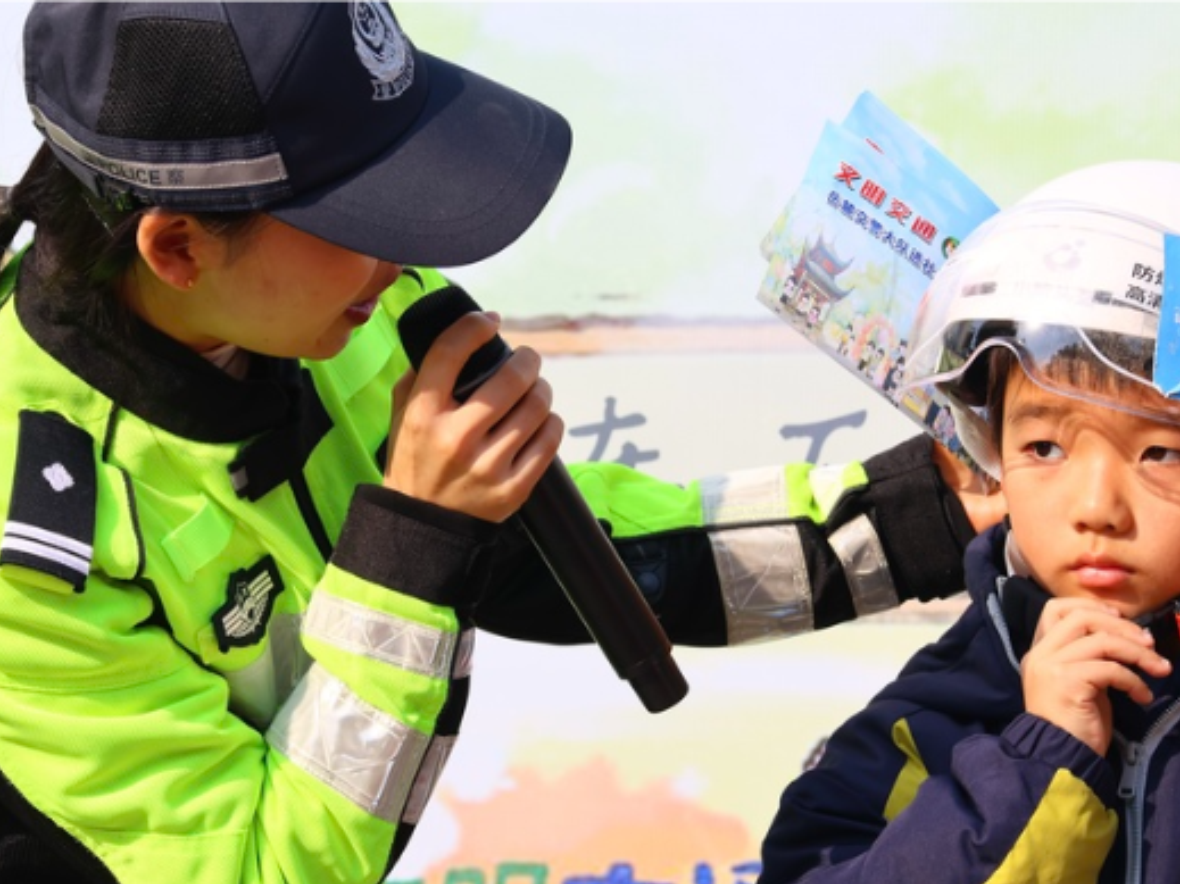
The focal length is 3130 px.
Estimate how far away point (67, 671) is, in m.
1.659
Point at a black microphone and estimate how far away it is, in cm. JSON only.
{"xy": [567, 528], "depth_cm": 176.8}
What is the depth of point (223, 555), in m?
1.728
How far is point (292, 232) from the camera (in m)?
1.664
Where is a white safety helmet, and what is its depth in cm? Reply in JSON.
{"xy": [1106, 303], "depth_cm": 164.5}
